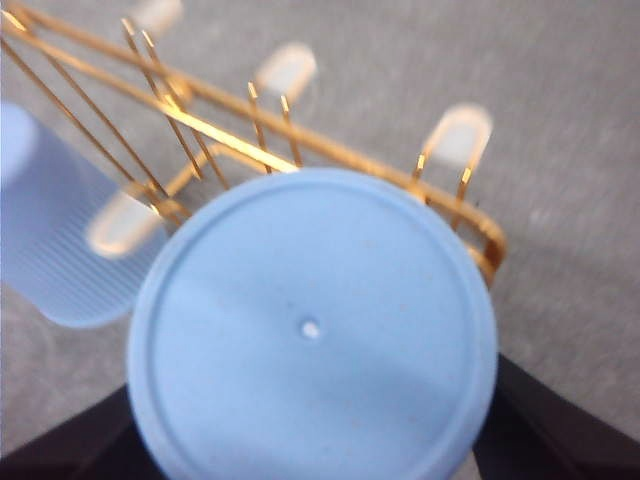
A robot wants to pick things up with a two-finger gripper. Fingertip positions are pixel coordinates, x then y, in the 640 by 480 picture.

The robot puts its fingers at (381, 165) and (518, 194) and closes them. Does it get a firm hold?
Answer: Yes

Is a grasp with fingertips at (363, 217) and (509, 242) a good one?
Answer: No

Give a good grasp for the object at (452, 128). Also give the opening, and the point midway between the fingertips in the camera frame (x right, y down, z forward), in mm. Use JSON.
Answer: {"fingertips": [[402, 167], [496, 197]], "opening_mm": 41, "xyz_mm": [50, -24, 192]}

